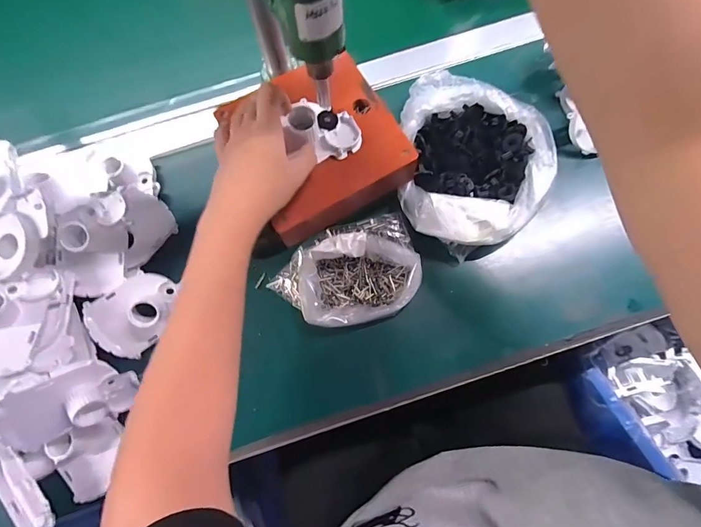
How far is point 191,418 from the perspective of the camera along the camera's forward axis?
0.850ft

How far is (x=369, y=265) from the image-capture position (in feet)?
1.304

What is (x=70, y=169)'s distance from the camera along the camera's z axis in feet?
1.407

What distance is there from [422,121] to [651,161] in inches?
9.74

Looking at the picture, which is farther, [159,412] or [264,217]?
[264,217]

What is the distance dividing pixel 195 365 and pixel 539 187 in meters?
0.361

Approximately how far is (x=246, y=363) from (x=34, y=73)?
1.366 m

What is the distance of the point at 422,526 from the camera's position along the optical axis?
0.253m

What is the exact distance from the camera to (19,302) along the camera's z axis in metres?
0.332

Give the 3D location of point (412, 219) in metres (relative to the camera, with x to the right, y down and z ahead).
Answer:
(0.064, -0.045, 0.391)

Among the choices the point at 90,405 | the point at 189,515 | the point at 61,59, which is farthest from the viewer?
the point at 61,59

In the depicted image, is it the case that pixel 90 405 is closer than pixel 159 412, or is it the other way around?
pixel 159 412

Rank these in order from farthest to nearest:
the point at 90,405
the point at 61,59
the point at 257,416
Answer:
the point at 61,59 → the point at 257,416 → the point at 90,405

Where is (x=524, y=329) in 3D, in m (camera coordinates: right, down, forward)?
(0.180, 0.069, 0.387)

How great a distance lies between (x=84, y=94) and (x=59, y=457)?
4.597 feet

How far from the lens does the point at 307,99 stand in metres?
0.369

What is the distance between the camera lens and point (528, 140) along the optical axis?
0.406m

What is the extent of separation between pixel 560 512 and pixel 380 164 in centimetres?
29.7

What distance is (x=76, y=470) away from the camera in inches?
13.80

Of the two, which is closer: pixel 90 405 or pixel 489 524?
pixel 489 524

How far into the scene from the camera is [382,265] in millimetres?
394

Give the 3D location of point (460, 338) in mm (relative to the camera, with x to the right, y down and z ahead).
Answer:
(119, 80, 404)

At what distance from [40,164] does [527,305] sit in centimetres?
53.7
